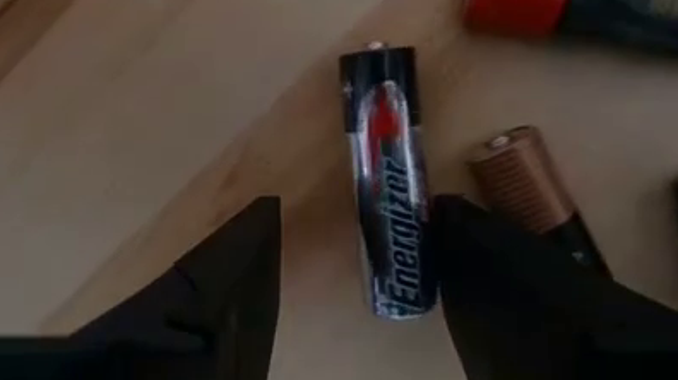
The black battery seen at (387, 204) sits 1 centimetre from the gripper's fingertips.
